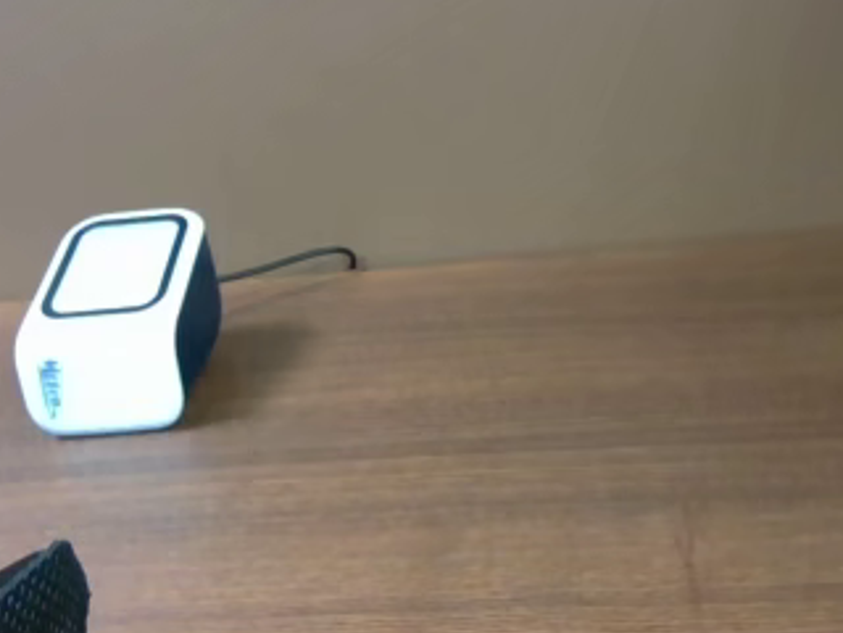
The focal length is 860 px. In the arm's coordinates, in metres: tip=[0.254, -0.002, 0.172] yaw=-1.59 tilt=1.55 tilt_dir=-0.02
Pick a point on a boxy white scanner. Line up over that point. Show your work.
Boxy white scanner: at (117, 336)
Spot straight below the gripper: below the picture
Gap right in the picture ≈ -0.219 m
Gap up in the picture ≈ 0.325 m
Picture right, in the arm's axes = (cos(yaw), sin(yaw)) = (cos(-1.59), sin(-1.59)) = (-0.019, -1.000)
Picture up, in the arm's axes = (-sin(yaw), cos(yaw)) = (1.000, -0.019)
Move = gap right · picture right + gap up · picture up = -0.219 · (-0.019, -1.000) + 0.325 · (1.000, -0.019) = (0.329, 0.213) m
Goal = tip + move = (0.254, -0.002) + (0.329, 0.213) = (0.583, 0.211) m
Length of the move = √(0.329² + 0.213²) = 0.392 m
Lined up before the move (within 0.02 m)? 0.392 ≥ 0.02, so no
